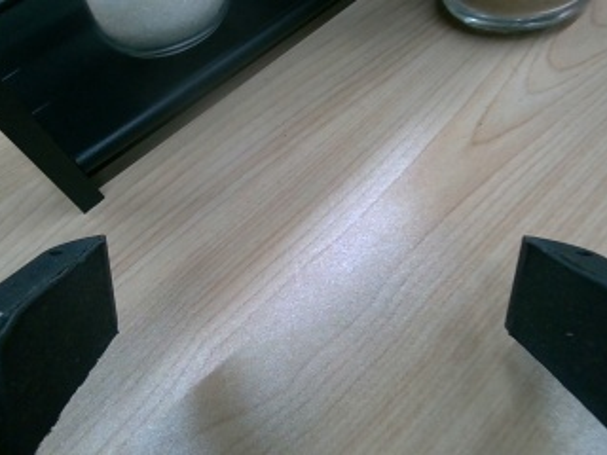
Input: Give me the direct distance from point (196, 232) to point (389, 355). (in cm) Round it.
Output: About 7 cm
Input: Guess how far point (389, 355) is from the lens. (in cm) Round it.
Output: About 11 cm
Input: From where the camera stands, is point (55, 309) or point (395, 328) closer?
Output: Point (55, 309)
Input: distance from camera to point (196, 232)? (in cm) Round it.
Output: About 14 cm
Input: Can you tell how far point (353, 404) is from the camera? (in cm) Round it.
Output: About 10 cm
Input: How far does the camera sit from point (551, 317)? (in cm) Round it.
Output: About 8 cm
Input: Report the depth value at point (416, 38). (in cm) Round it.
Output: About 18 cm
